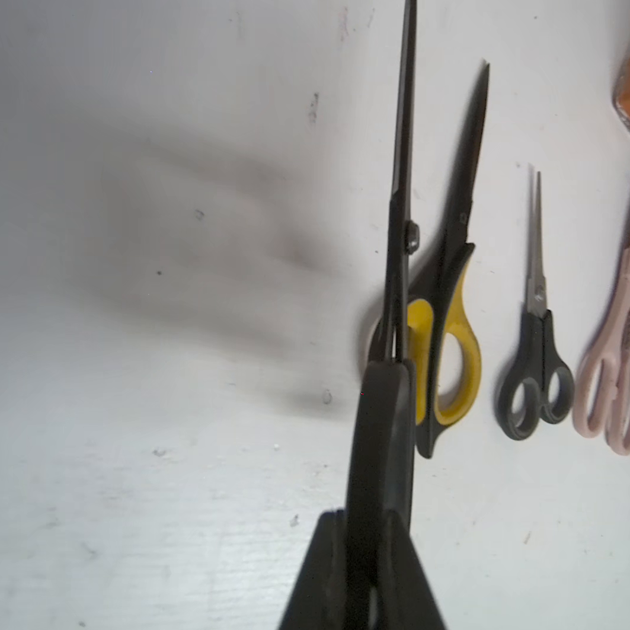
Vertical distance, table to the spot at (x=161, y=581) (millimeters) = 0
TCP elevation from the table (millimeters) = 71
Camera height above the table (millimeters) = 150
